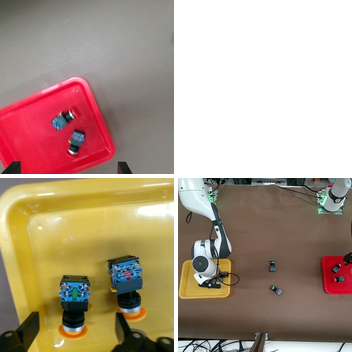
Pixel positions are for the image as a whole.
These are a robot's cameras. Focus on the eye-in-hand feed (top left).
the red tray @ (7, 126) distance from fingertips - 0.40 m
